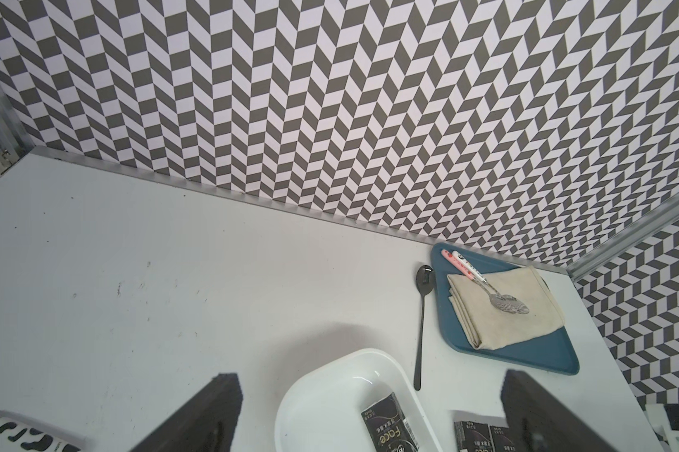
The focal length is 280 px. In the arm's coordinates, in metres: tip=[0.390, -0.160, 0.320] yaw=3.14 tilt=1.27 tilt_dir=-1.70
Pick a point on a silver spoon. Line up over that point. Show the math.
Silver spoon: at (29, 434)
Where the gripper would land: below the picture
Error right in the picture ≈ -0.204 m
Error up in the picture ≈ 0.015 m
Picture right, in the arm's axes = (cos(yaw), sin(yaw)) = (cos(3.14), sin(3.14)) = (-1.000, 0.002)
Picture up, in the arm's axes = (-sin(yaw), cos(yaw)) = (-0.002, -1.000)
Move = error right × picture right + error up × picture up = -0.204 × (-1.000, 0.002) + 0.015 × (-0.002, -1.000) = (0.204, -0.015) m
Goal = tip + move = (0.390, -0.160) + (0.204, -0.015) = (0.594, -0.175) m
Distance to move = √(0.204² + (-0.015)²) = 0.205 m
Lined up before moving (within 0.02 m)? 0.205 ≥ 0.02, so no
